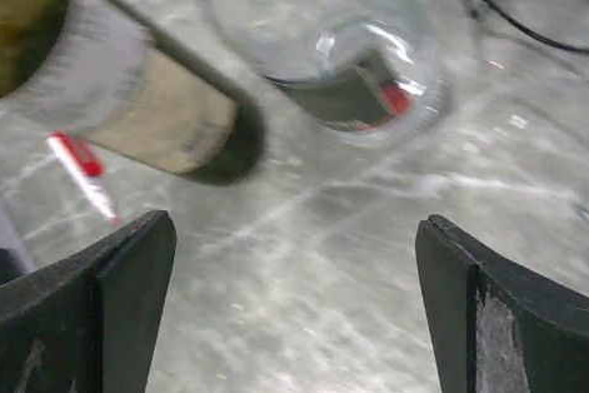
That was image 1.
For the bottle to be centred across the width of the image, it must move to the right.
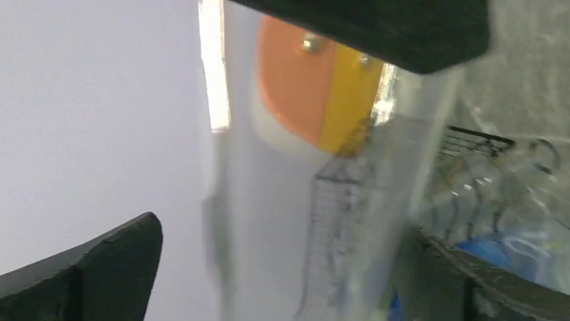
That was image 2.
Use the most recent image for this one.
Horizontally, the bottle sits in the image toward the right.
